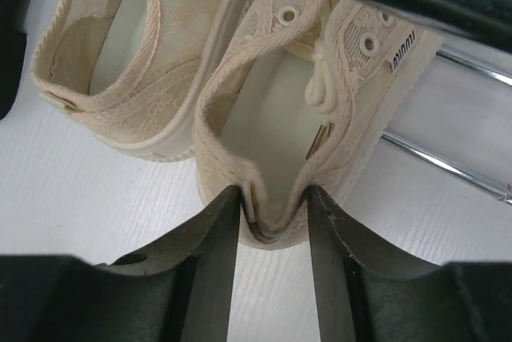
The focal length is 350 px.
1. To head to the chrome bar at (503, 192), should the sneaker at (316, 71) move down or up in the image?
down
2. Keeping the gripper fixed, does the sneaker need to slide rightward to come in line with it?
nope
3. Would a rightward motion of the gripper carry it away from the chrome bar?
nope
